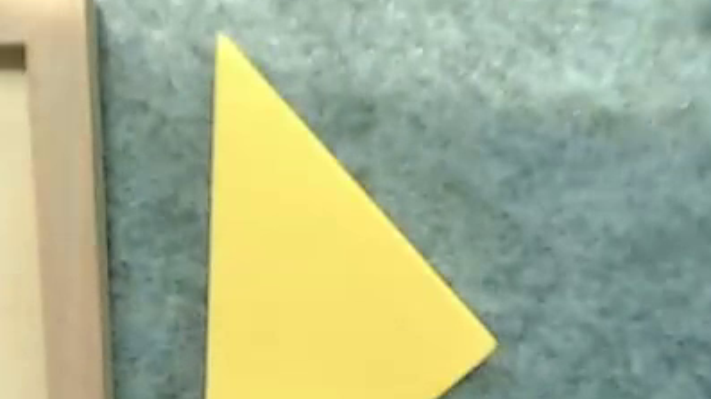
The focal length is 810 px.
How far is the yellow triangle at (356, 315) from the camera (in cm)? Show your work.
True size ~ 4.6 cm
Opposite edges: (210, 312), (476, 319)
Apparent size = sqrt((476 - 210)**2 + (319 - 312)**2) = 266 px
Distance = focal length * true size / apparent size = 810 * 4.6 / 266 = 14.0 cm
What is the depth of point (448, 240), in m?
0.140
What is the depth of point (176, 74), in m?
0.136
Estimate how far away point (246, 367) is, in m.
0.141
